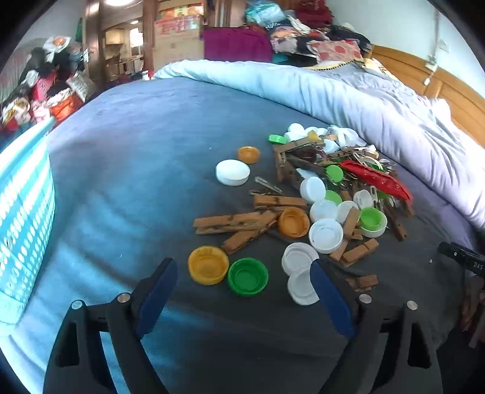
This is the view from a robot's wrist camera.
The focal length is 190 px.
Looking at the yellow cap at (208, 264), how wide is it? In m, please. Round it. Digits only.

0.03

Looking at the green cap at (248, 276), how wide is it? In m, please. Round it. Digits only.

0.03

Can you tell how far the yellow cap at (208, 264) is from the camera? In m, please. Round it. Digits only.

0.12

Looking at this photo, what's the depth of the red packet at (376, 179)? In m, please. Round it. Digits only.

0.16

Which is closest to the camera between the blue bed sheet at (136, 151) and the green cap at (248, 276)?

green cap

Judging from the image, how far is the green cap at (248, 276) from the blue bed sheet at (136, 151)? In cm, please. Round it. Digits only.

22

